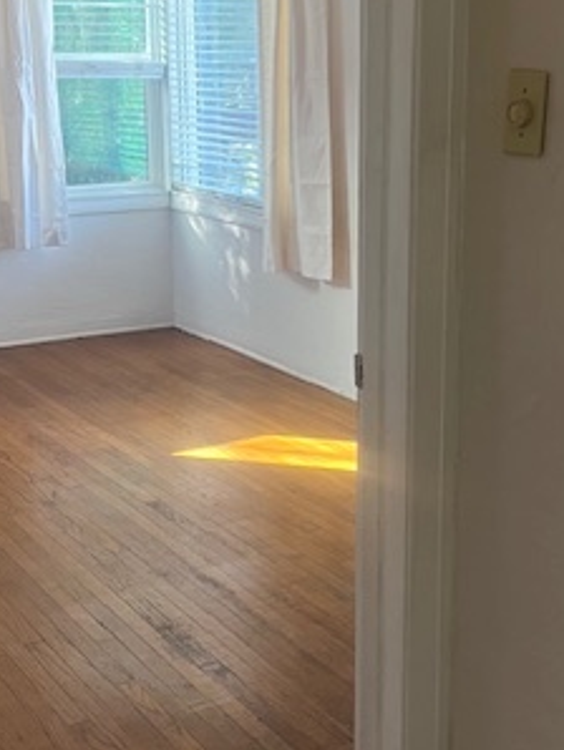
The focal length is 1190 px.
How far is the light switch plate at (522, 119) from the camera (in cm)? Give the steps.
Endpoints: (529, 68), (522, 157)
Physical size ~ 12.4 cm
Size in pixels = sqrt((529 - 522)**2 + (157 - 68)**2) = 89 px
Depth = focal length * physical size / size in pixels = 1190 * 12.4 / 89 = 165.8 cm
